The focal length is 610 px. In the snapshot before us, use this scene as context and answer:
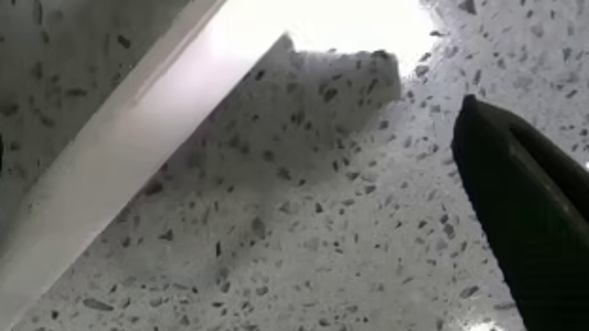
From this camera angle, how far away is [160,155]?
9.4 centimetres

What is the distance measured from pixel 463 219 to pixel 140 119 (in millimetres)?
102

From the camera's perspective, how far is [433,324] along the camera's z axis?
178 mm

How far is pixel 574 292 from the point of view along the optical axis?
0.095 meters

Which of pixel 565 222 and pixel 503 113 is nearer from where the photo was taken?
pixel 565 222

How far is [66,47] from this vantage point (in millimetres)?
122

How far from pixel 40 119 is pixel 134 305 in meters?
0.054

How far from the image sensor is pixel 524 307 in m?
0.108

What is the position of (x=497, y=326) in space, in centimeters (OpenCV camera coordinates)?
(5.5, 4.5, 18.5)

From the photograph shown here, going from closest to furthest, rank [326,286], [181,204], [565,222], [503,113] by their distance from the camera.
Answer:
[565,222], [503,113], [181,204], [326,286]

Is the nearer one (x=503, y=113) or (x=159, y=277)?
(x=503, y=113)

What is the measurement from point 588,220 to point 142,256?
0.094 metres

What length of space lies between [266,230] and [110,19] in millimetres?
64

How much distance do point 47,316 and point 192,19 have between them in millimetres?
93

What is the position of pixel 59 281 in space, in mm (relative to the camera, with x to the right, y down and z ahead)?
(-58, 29, 142)

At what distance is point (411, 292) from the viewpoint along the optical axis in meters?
0.172

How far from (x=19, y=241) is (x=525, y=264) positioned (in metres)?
0.083

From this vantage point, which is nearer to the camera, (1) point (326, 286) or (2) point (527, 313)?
(2) point (527, 313)

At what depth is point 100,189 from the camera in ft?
0.309

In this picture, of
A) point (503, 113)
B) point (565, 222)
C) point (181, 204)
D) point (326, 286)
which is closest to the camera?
point (565, 222)

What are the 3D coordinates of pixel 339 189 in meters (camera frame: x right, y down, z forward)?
(0.010, 0.006, 0.153)

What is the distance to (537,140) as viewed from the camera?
0.113 meters

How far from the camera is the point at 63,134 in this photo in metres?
0.128
